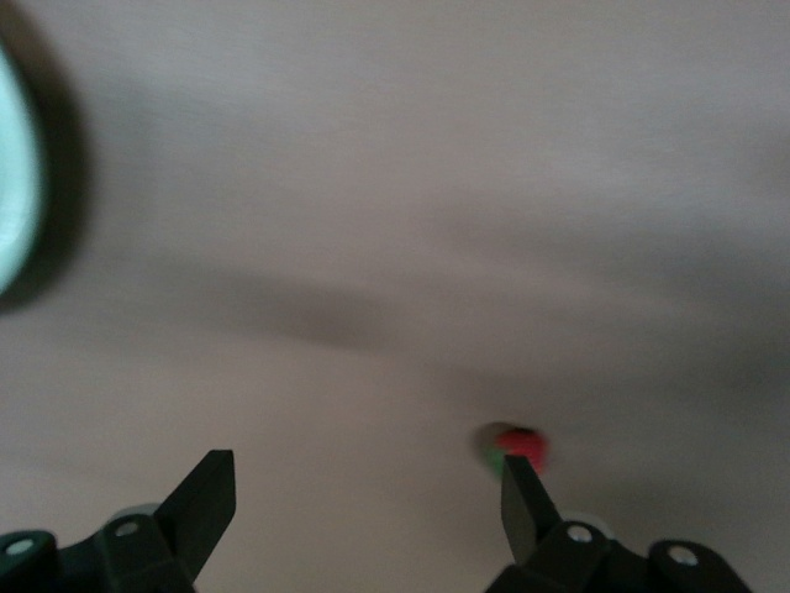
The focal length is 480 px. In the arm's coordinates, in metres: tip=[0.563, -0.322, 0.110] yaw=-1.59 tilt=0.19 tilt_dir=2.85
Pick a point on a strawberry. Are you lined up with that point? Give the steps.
Strawberry: at (517, 445)
Spot straight below the gripper: (390, 358)
Gap right in the image: about 0.073 m
Gap up in the image: about -0.051 m
Image right, in the arm's axes = (cos(yaw), sin(yaw)) = (cos(-1.59), sin(-1.59)) = (-0.019, -1.000)
Image up, in the arm's axes = (-sin(yaw), cos(yaw)) = (1.000, -0.019)
Move = gap right * image right + gap up * image up = 0.073 * (-0.019, -1.000) + (-0.051) * (1.000, -0.019) = (-0.052, -0.072) m
Target = tip + move = (0.563, -0.322) + (-0.052, -0.072) = (0.511, -0.394) m
Length of the move = sqrt((-0.052)^2 + (-0.072)^2) = 0.089 m
Lined up (within 0.02 m)? 0.089 >= 0.02, so no
